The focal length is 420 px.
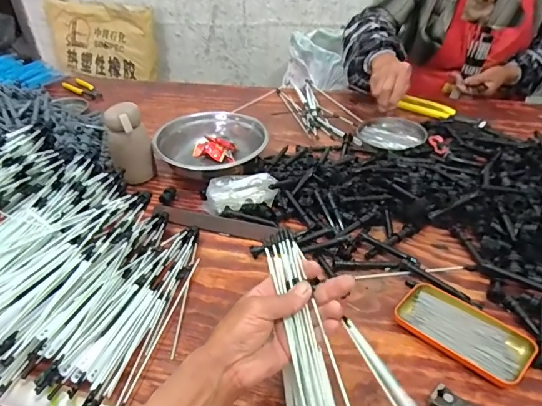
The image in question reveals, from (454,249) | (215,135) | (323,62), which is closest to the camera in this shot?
(454,249)

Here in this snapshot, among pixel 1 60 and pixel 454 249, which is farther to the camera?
pixel 1 60

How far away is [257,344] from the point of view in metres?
0.37

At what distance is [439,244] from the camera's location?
2.236 ft

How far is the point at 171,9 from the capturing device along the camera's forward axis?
6.635 ft

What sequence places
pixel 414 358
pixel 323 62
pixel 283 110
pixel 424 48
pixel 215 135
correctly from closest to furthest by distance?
pixel 414 358 < pixel 215 135 < pixel 283 110 < pixel 424 48 < pixel 323 62

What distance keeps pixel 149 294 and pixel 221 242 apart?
0.17m

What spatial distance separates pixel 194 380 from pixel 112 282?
0.821 feet

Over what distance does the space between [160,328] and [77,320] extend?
4.16 inches

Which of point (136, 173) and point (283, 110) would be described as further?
point (283, 110)

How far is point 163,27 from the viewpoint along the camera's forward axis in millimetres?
2074

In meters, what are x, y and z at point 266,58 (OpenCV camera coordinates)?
(-0.041, -0.695, 2.113)

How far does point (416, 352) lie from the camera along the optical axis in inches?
20.73

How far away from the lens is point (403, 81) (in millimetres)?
924

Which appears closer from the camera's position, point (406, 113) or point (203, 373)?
point (203, 373)

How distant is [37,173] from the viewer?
0.61 m

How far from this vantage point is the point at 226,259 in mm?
651

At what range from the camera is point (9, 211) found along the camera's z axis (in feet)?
1.93

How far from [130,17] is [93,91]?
988mm

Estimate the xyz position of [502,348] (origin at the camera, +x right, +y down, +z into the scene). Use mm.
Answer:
(274, 178, 527)

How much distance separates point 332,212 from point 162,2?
1742 mm

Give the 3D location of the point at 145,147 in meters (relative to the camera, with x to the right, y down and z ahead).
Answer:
(-0.245, -0.104, 0.789)

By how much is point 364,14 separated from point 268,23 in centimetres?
91.0
